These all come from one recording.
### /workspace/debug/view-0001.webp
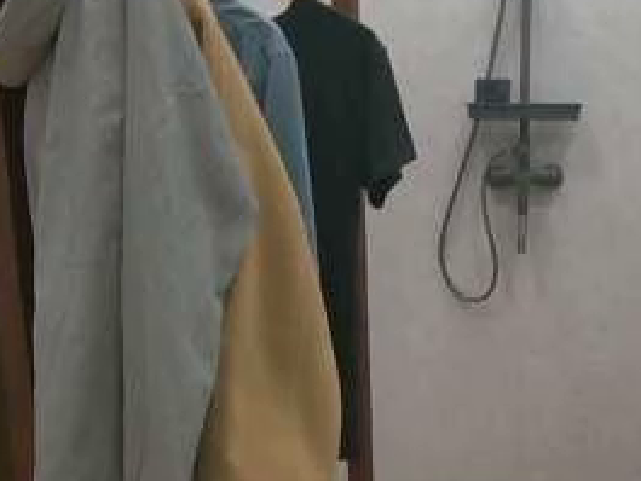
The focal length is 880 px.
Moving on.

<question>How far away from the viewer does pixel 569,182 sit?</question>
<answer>Somewhere near 225 cm.</answer>
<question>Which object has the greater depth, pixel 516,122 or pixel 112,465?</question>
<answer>Pixel 516,122 is the farther one.</answer>
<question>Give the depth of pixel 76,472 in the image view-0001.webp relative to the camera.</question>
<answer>85 cm.</answer>
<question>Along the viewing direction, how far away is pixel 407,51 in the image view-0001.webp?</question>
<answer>About 228 cm.</answer>
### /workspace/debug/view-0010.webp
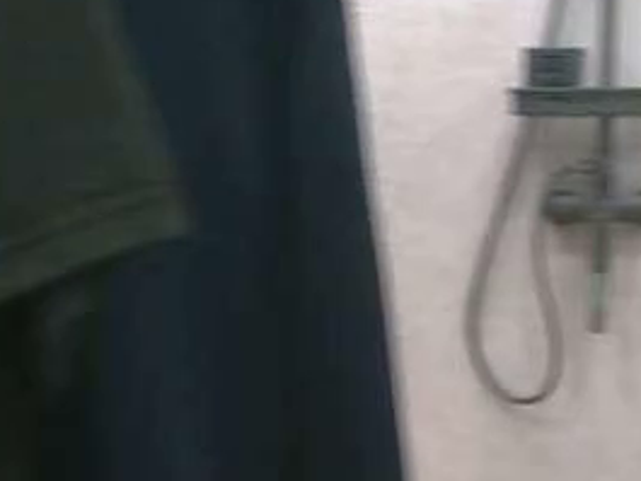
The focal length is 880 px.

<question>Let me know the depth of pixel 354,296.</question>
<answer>56 cm from the camera.</answer>
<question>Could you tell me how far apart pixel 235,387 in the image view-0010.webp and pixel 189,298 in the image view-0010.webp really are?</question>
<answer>Just about 7 cm.</answer>
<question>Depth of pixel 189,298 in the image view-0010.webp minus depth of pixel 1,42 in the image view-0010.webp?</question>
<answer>By about 15 cm.</answer>
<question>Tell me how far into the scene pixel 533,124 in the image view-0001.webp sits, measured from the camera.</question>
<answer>Looks like 225 cm.</answer>
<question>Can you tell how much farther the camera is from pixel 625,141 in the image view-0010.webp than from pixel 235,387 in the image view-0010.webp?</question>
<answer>80 cm farther.</answer>
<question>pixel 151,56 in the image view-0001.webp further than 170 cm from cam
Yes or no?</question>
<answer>no</answer>
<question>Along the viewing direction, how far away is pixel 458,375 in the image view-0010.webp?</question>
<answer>It's about 152 cm away.</answer>
